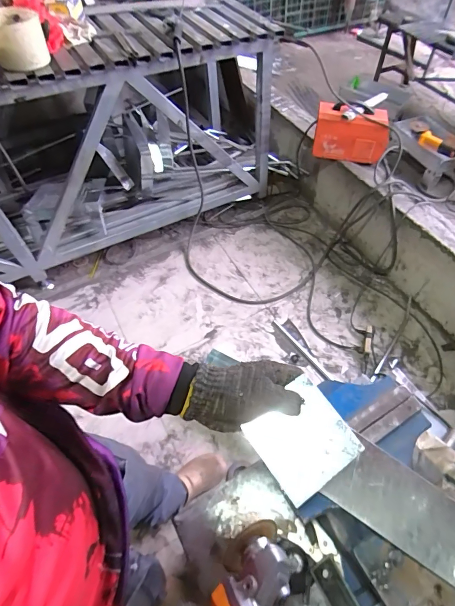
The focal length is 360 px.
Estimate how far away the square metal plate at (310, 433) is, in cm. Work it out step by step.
Edge pixels: (285, 386), (348, 464)
True span ≈ 11.7 cm
Span in the image = √((348 - 285)² + (464 - 386)²) = 100 px
Distance from the camera = focal length · true span / span in the image = 360 · 11.7 / 100 = 42.1 cm
